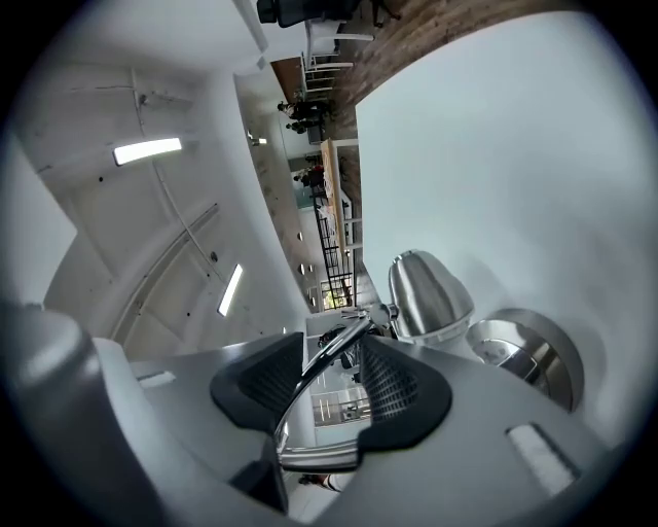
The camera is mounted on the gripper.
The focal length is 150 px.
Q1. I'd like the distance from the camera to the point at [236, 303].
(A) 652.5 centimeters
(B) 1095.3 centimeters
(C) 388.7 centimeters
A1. C

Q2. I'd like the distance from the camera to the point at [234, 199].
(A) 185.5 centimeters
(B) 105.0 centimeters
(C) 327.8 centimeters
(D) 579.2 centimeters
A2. C

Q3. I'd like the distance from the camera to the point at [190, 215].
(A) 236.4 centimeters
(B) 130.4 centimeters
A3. A

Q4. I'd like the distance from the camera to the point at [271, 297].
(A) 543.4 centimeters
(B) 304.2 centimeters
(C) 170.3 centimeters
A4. A

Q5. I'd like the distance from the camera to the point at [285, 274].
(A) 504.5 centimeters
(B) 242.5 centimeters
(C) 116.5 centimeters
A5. A

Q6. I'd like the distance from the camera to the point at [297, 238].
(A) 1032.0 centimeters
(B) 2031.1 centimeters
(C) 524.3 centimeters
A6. C

